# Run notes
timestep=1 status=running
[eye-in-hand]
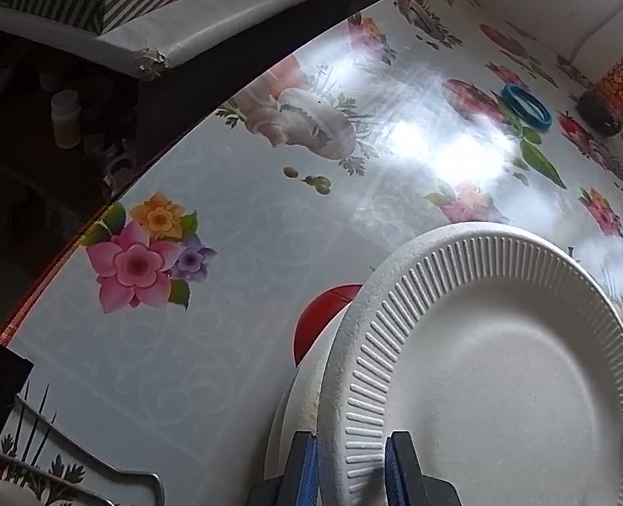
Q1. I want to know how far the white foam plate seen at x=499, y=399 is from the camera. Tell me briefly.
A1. I'd estimate 14.3 cm.

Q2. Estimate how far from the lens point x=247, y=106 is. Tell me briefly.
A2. 22.9 cm or so.

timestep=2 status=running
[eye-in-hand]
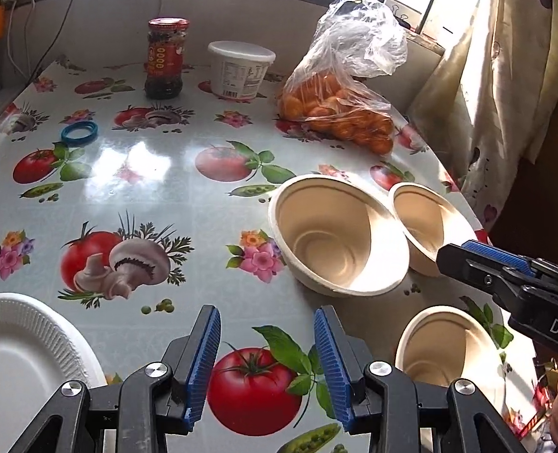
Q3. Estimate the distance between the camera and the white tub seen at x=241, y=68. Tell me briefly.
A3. I'd estimate 42.5 cm.

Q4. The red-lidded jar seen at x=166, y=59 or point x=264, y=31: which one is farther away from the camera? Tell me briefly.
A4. Point x=264, y=31.

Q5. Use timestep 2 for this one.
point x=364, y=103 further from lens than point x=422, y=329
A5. yep

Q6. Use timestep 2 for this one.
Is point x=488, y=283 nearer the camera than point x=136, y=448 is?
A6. nope

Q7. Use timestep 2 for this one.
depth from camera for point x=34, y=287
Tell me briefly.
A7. Approximately 17.8 cm.

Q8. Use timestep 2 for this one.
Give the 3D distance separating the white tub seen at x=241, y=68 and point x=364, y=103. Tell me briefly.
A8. They're about 21.2 cm apart.

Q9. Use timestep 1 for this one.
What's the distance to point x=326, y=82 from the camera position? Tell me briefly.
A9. Somewhere near 27.2 cm.

